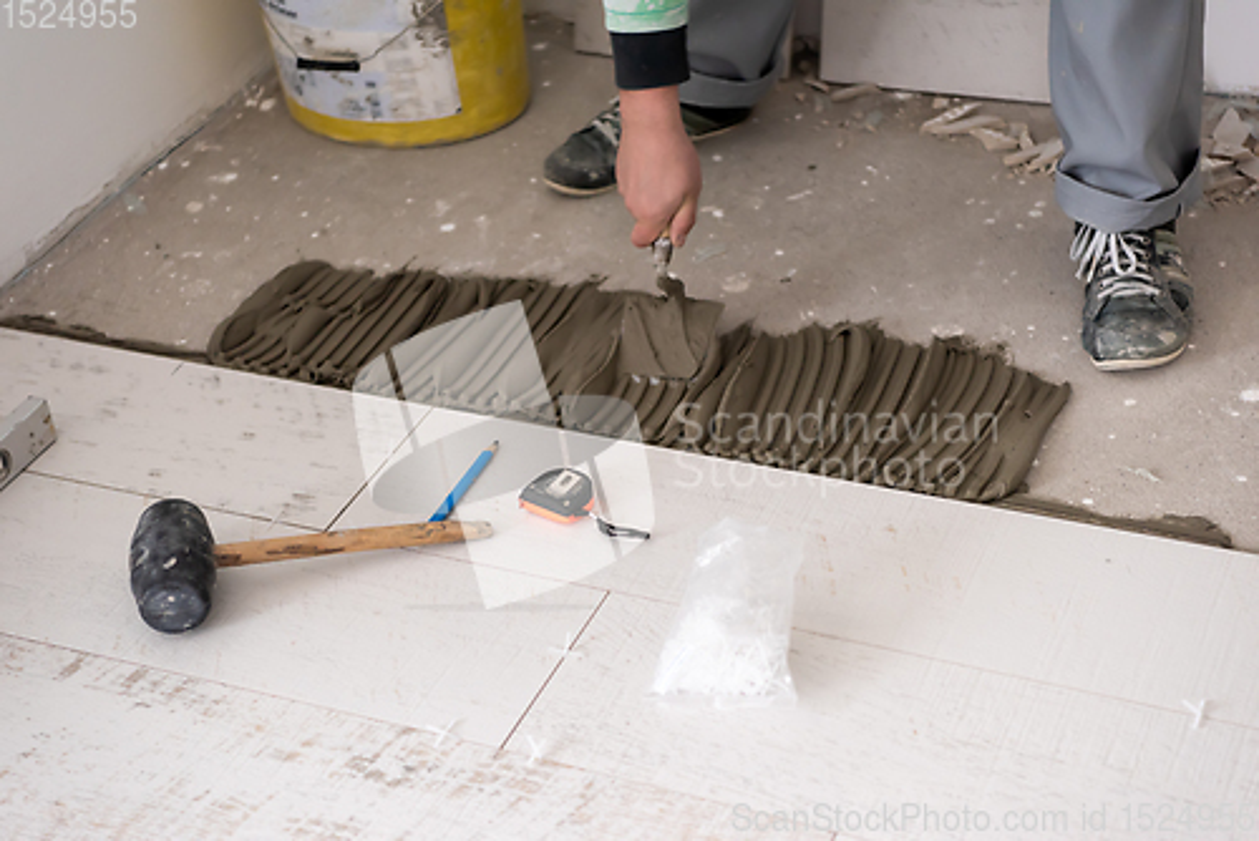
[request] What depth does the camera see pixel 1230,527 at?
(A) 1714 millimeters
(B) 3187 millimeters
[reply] (A) 1714 millimeters
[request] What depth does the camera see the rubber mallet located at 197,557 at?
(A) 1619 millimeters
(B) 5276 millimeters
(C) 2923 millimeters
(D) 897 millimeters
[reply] (A) 1619 millimeters
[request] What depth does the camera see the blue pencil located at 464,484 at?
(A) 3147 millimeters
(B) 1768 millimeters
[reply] (B) 1768 millimeters
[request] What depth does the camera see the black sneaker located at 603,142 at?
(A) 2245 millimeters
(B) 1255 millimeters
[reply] (A) 2245 millimeters
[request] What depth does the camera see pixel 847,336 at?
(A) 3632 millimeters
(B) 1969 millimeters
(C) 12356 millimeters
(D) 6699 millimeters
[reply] (B) 1969 millimeters
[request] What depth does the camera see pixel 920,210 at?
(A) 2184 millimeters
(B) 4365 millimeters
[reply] (A) 2184 millimeters
